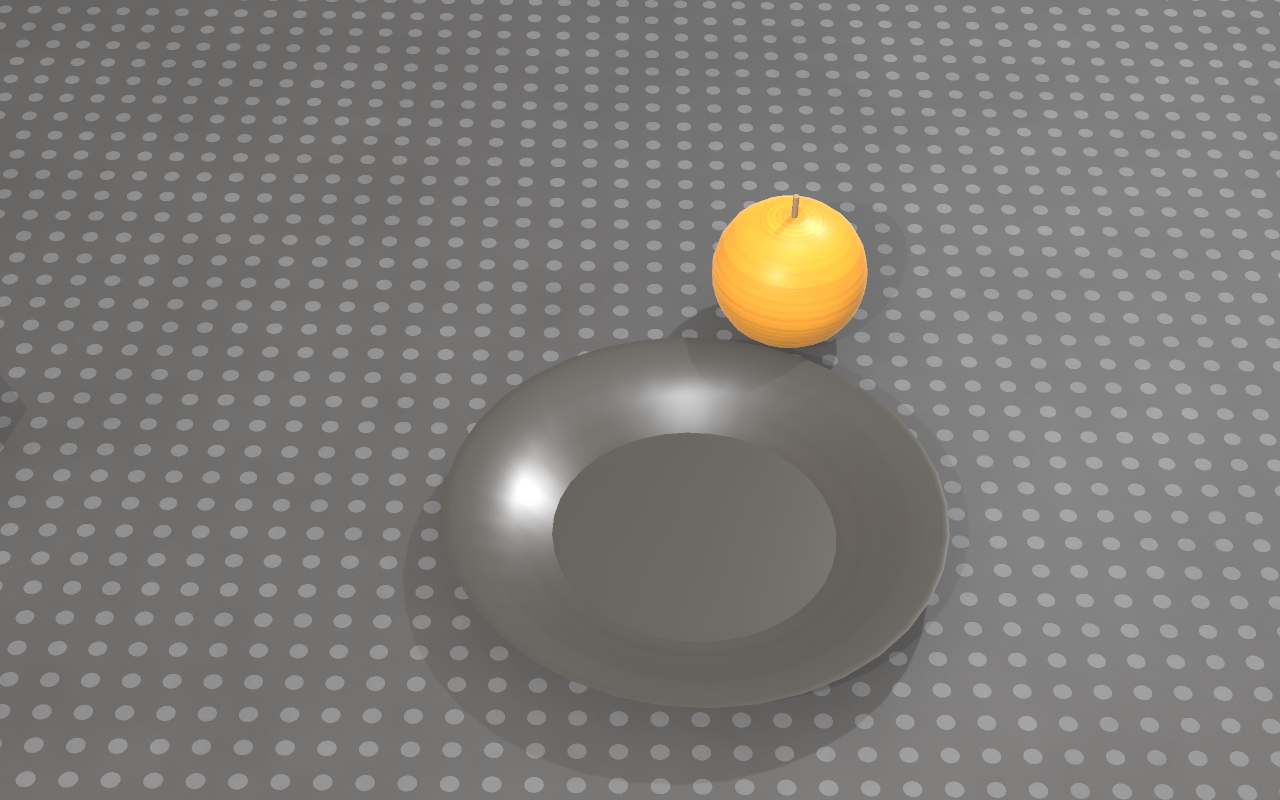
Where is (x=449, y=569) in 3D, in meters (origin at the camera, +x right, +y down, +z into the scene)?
(-0.070, 0.062, 0.814)

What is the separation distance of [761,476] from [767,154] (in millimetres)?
207

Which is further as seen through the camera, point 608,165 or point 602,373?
point 608,165

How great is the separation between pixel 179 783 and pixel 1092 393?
15.38 inches

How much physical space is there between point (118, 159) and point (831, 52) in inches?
13.28

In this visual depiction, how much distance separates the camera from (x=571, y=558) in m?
0.814

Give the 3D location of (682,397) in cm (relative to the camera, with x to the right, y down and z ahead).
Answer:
(1.7, -0.1, 86.9)

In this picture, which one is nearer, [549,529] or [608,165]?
[549,529]

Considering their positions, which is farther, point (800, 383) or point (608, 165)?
point (608, 165)

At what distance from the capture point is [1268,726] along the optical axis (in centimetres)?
77.0

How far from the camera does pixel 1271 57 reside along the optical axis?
3.487 ft

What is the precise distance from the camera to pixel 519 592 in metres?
0.790

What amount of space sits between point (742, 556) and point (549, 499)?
0.077m

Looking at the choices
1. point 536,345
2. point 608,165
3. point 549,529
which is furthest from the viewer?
point 608,165

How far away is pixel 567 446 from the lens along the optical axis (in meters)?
0.850

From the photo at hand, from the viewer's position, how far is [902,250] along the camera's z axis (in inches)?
37.49

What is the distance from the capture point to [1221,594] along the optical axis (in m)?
0.814

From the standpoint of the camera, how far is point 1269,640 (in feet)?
2.618

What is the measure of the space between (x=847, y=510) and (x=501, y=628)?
5.71 inches

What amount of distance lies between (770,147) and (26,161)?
1.092 feet

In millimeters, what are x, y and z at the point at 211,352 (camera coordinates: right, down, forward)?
(-174, -19, 896)

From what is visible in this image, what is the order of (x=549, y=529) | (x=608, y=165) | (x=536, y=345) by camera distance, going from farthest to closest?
(x=608, y=165)
(x=536, y=345)
(x=549, y=529)

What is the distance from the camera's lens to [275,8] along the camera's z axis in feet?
3.524
